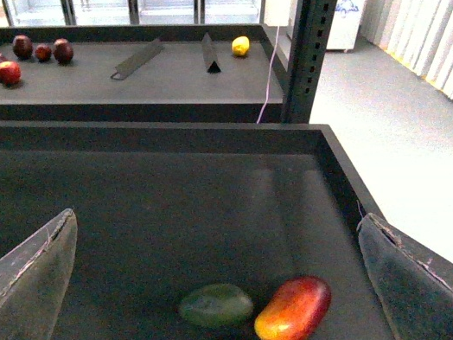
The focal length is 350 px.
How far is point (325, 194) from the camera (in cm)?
70.0
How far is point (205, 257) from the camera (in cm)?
56.9
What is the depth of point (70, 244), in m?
0.09
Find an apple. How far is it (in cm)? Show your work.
Position in the image: (22, 48)
Edges: (22, 35), (22, 59)
Apparent span = 59 − 35 = 24 px
Real span ≈ 9.2 cm
Depth = focal length × real span ÷ apparent span = 350 × 9.2 ÷ 24 = 134.2 cm
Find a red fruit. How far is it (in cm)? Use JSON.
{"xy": [297, 307], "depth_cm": 43.5}
